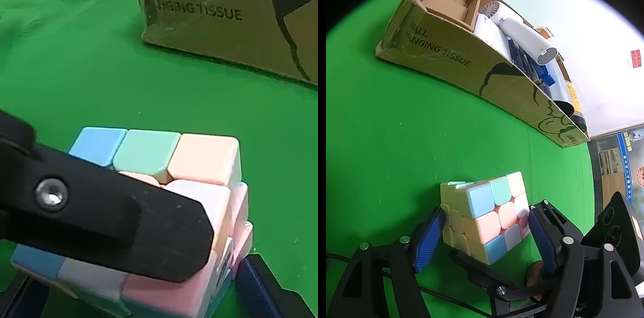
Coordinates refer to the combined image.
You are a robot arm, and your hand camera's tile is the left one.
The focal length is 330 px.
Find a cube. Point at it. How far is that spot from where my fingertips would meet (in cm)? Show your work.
Where the fingertips would meet: at (142, 263), depth ≈ 12.9 cm
Cube: at (185, 155), depth ≈ 10.4 cm
Ahead = object depth - fingertip depth = 10.4 - 12.9 = -2.5 cm
Right of the fingertips ≈ 1.3 cm
Down from the fingertips ≈ -4.2 cm
Total distance = sqrt(ahead^2 + right^2 + down^2) = sqrt((-2.5)^2 + 1.3^2 + (-4.2)^2) = 5.1 cm
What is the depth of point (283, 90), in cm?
19.2
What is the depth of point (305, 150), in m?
0.160
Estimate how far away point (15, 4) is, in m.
0.491
